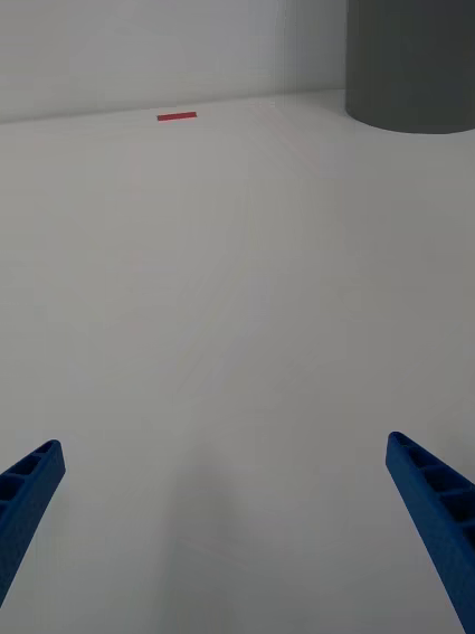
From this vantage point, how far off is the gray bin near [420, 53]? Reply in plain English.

In camera coordinates, the gray bin near [420, 53] has a depth of 39.8 cm.

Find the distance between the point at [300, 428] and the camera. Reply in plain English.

From the lens, the point at [300, 428] is about 19.6 cm away.

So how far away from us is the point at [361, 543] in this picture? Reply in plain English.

Along the camera's viewing axis, the point at [361, 543] is 15.8 cm out.

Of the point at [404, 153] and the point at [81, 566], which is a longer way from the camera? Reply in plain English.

Of the point at [404, 153] and the point at [81, 566], the more remote from the camera is the point at [404, 153].

